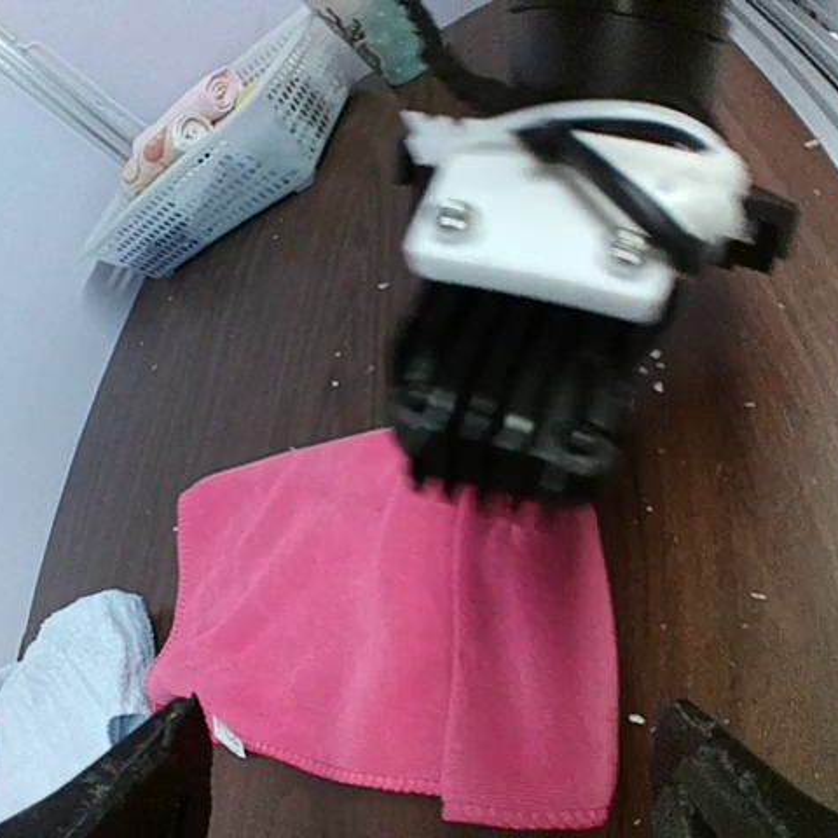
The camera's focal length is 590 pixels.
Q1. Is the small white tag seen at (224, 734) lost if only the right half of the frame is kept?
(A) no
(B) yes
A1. (B)

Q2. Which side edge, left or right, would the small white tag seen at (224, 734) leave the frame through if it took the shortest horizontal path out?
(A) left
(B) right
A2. (A)

